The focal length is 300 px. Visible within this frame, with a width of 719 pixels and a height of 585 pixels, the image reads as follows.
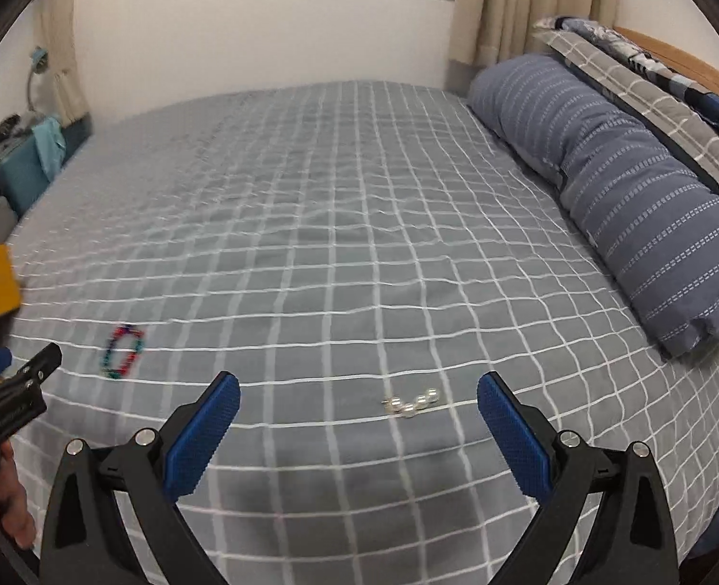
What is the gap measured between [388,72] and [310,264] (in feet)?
2.82

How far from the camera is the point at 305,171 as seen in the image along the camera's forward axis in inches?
19.63

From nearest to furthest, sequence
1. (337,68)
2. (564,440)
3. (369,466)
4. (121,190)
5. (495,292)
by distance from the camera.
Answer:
1. (564,440)
2. (369,466)
3. (495,292)
4. (121,190)
5. (337,68)

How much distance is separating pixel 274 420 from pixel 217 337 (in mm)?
103

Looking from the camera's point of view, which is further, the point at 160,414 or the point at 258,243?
the point at 258,243

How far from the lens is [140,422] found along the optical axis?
188 millimetres

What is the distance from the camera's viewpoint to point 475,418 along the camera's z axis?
213mm

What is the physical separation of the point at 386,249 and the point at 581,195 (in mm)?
355

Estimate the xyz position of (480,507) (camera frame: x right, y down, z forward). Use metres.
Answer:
(0.092, 0.164, 0.167)

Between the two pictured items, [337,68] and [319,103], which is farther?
[337,68]

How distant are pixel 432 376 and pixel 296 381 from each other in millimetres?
115

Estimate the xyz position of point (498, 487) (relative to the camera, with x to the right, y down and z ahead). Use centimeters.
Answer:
(10.9, 15.3, 17.6)

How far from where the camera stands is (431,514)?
0.17 m

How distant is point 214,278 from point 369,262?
0.603 feet

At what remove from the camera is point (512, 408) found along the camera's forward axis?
3.19 inches

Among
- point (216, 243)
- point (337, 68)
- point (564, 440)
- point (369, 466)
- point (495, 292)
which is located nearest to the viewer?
point (564, 440)

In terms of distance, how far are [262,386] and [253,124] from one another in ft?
2.29

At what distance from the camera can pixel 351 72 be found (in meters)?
0.79

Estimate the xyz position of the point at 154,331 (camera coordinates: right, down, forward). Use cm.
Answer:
(-22.0, 4.1, 25.8)

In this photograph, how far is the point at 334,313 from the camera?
0.940 ft

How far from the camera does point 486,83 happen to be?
1.991 feet

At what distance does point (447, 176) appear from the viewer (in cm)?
51.0
